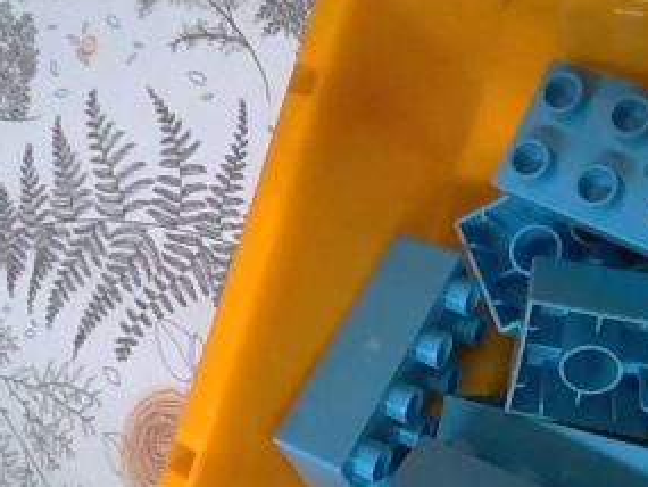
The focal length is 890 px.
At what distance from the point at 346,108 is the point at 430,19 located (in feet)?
0.090

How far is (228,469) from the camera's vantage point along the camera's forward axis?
202 mm

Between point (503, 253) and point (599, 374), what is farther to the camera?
point (503, 253)

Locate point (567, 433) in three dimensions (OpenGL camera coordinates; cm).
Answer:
(5.4, -4.2, -19.8)

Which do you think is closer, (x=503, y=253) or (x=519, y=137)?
(x=519, y=137)

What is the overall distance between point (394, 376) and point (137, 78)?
177 mm

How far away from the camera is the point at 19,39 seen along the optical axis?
36.8 centimetres

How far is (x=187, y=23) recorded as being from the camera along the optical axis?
1.060ft

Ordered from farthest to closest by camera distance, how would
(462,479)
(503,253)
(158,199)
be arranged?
(158,199) → (503,253) → (462,479)

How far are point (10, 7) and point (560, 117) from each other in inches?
10.49

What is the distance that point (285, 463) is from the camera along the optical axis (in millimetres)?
219

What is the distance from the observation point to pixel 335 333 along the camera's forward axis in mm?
222

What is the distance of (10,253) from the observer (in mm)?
350

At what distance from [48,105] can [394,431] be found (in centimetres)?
21.4

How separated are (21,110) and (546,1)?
0.250 metres

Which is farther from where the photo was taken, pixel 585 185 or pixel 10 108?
pixel 10 108

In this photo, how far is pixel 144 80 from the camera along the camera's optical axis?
329 millimetres

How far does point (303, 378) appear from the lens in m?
0.215

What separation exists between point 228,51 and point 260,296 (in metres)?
0.142

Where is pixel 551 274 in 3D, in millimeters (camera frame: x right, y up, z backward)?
(50, -7, -197)

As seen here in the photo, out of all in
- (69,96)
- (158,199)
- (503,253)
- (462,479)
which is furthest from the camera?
(69,96)

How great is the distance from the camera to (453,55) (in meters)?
0.221

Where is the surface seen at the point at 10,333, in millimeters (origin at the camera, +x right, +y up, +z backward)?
(-124, -35, -343)
